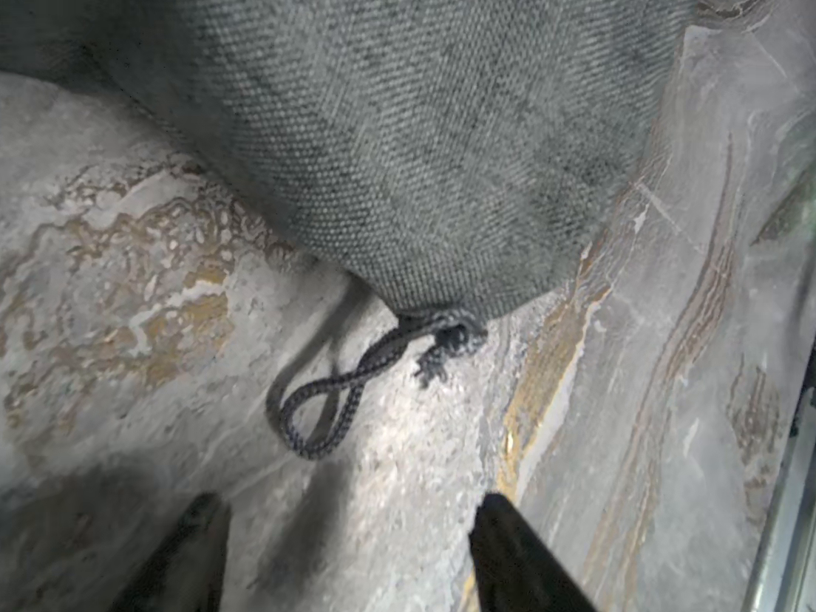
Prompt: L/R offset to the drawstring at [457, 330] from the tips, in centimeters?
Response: 2.1 centimeters right

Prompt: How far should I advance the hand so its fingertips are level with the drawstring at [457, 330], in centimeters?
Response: Roughly 2.2 centimeters

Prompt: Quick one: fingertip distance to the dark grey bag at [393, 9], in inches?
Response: Roughly 3.5 inches

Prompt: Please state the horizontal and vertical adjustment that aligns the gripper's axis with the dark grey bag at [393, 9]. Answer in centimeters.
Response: 0.6 centimeters right, 8.4 centimeters up

